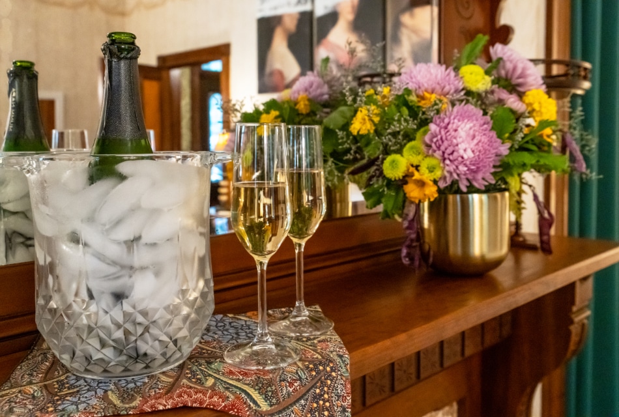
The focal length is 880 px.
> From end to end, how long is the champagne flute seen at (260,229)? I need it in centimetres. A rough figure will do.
I make the champagne flute seen at (260,229) about 24 centimeters.
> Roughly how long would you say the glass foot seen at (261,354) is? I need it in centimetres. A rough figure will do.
Roughly 7 centimeters.
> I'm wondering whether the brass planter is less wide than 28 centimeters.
yes
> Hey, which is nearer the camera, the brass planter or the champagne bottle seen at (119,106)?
That's the champagne bottle.
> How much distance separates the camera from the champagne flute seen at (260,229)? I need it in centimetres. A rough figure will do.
The champagne flute seen at (260,229) sits about 85 centimeters away.
